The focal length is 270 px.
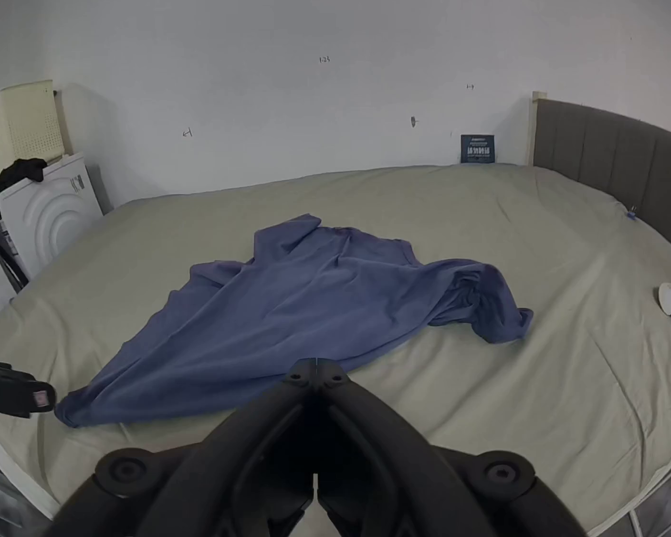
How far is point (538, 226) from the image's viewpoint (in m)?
0.52

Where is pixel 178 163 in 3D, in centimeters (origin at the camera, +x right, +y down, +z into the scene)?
(-72.8, -47.8, 105.1)

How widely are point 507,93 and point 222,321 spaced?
1362 mm

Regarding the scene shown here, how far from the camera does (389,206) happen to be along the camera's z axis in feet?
2.26

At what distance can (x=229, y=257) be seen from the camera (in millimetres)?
560

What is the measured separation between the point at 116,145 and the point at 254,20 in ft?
2.98

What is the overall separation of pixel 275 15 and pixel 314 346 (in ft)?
3.78

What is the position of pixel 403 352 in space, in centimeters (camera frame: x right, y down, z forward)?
(8.6, 10.8, 33.0)

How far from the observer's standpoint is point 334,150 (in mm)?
1050

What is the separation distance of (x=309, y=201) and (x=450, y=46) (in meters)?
0.89

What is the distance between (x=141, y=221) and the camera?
818mm

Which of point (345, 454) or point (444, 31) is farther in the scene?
point (444, 31)

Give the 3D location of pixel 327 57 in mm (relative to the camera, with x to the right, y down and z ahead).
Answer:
(-22, -808, 833)

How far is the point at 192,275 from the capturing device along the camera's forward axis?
48.7cm

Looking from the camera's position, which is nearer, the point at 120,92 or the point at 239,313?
the point at 239,313

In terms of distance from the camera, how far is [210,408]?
27.2cm

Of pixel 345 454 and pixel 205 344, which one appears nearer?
pixel 345 454

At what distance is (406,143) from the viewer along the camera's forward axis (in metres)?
1.04

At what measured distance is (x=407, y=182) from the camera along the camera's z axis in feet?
2.80

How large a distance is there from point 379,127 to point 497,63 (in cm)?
63.9

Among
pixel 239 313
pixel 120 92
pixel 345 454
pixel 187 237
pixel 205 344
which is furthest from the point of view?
pixel 120 92

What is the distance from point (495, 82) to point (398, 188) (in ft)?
2.46

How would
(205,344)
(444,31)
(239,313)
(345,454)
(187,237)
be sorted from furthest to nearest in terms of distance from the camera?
1. (444,31)
2. (187,237)
3. (239,313)
4. (205,344)
5. (345,454)
